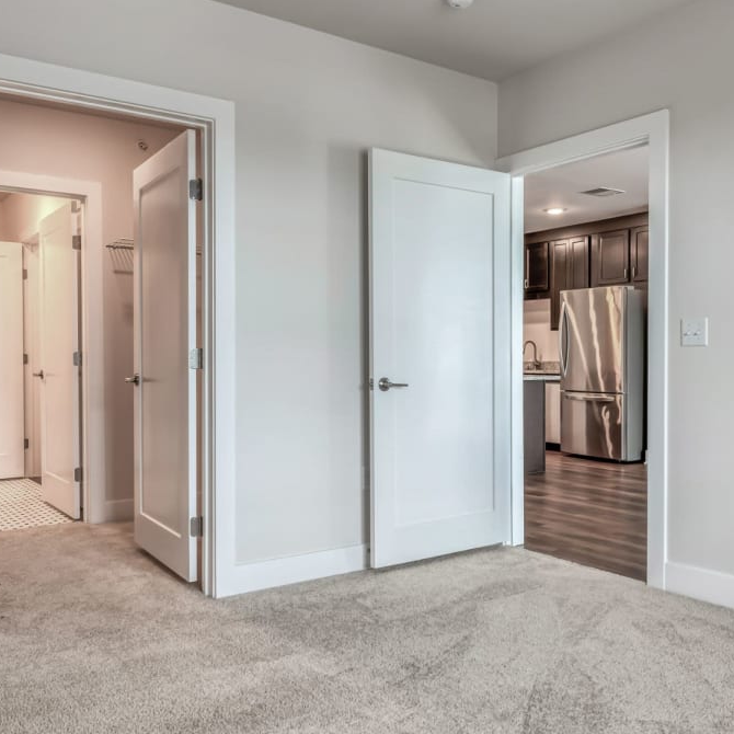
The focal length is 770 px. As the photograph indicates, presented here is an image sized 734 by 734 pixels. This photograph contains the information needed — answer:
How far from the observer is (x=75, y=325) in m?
5.14

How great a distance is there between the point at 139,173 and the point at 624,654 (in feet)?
10.8

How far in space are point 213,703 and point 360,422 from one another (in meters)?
1.68

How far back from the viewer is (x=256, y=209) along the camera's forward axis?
3.46 metres

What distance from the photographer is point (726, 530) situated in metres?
3.07

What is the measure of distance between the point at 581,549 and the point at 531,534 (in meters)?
0.43

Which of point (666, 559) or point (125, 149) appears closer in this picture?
point (666, 559)

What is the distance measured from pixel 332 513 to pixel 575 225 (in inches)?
220

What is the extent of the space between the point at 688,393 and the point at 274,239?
1.93 metres

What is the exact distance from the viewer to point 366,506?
3.79 meters

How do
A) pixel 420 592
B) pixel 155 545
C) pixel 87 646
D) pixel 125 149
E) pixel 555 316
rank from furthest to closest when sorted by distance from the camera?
pixel 555 316, pixel 125 149, pixel 155 545, pixel 420 592, pixel 87 646

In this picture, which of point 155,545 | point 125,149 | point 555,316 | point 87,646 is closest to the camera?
point 87,646

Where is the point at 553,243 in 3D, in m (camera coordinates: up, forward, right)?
(1.36, 8.40, 2.07)

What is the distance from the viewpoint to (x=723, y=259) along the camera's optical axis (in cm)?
306

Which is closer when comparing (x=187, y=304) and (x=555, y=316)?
(x=187, y=304)

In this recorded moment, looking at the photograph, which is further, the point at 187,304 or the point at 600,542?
the point at 600,542

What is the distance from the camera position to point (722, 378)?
307 centimetres

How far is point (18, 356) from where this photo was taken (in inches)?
280

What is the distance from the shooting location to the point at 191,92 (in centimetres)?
329

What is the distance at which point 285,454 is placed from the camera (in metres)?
3.54

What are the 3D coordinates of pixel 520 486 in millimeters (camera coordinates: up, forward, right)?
(-660, 4189, 849)

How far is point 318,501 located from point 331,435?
1.02ft

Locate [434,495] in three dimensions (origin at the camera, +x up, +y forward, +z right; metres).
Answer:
(-0.64, 3.84, 0.34)
